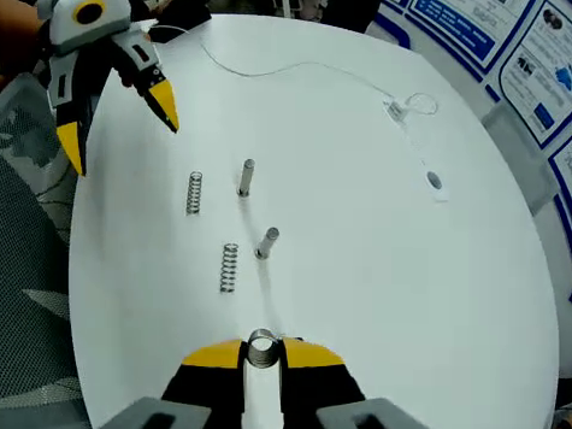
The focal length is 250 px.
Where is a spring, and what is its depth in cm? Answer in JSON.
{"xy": [230, 248], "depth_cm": 27.4}
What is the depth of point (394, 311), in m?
0.280
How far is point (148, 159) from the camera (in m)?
0.313
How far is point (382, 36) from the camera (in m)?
2.155
